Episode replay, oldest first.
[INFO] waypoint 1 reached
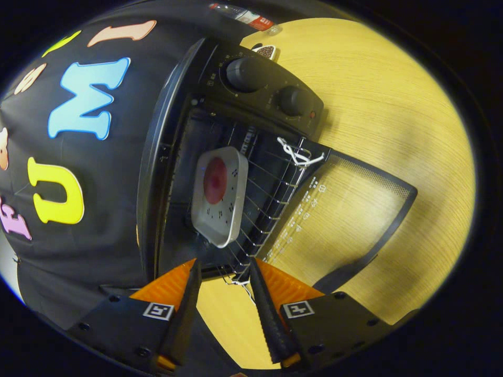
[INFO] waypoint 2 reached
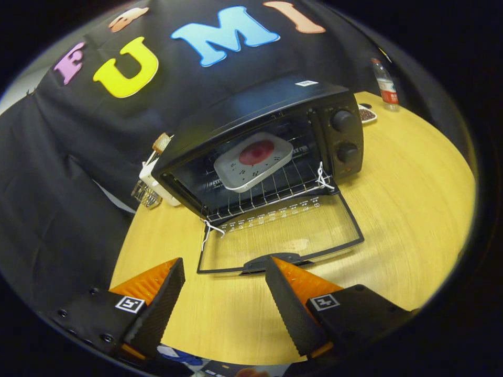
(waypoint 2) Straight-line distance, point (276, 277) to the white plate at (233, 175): 10.3 in.
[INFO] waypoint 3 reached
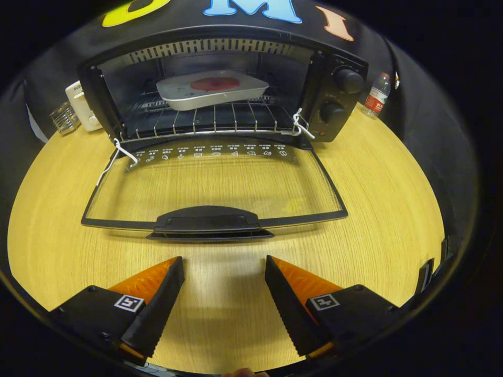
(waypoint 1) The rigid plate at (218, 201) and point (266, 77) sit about 8.4 in from each other.
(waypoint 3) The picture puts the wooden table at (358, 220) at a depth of 7.0 in.
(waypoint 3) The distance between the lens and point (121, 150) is 7.1 in.
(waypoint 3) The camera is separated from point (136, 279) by 3.2 in.
